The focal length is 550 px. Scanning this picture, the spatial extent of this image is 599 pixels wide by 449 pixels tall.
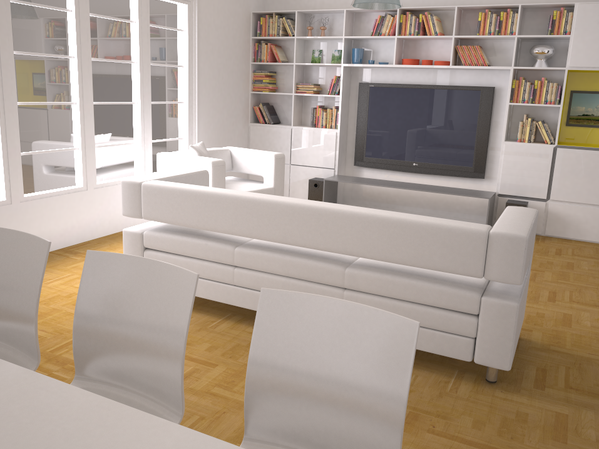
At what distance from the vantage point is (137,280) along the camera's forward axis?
6.12ft

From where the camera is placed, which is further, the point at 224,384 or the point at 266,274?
the point at 266,274

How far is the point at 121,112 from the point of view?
5.55 m

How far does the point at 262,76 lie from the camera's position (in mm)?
7512

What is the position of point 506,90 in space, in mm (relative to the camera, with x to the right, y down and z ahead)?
(2389, -1549, 6390)

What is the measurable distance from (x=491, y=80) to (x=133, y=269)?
5652 mm

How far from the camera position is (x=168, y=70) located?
6.09m

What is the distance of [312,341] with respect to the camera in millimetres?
1579

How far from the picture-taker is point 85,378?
1955 mm

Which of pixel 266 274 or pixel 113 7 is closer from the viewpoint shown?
pixel 266 274

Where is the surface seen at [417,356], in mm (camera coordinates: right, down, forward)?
(691, 774, 3278)

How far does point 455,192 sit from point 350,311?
4984 millimetres

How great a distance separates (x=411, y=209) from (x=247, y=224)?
13.7 feet

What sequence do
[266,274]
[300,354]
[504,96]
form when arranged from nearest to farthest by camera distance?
1. [300,354]
2. [266,274]
3. [504,96]

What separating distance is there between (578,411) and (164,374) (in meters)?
2.11

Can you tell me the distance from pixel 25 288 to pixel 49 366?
1114 mm

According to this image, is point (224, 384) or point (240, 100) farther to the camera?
point (240, 100)

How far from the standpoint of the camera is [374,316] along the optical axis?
1.52 meters

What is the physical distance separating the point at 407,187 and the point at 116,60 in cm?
344

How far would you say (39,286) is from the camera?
200cm

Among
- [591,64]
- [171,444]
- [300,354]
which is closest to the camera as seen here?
[171,444]

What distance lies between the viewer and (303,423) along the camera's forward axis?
1594 mm

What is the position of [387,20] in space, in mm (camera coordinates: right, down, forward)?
(1055, -2443, 6601)
